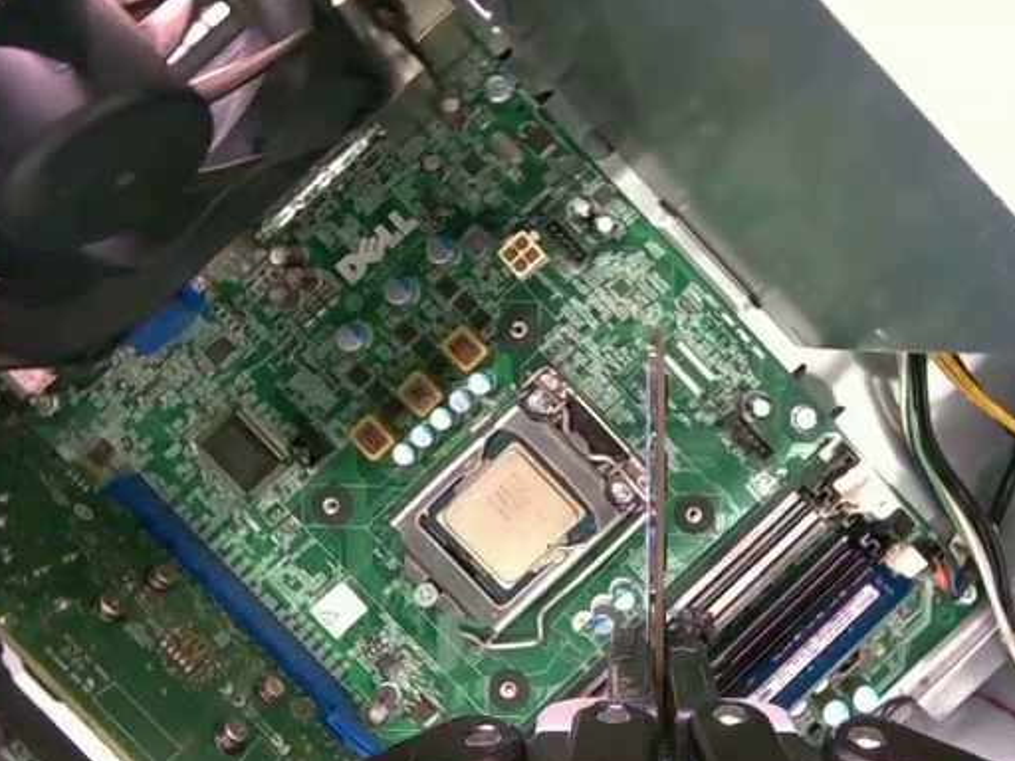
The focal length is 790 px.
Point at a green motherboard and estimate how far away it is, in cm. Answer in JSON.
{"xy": [393, 423], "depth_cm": 23.1}
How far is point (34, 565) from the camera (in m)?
0.174
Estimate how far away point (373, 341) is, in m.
0.230
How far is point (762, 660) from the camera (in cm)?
22.3
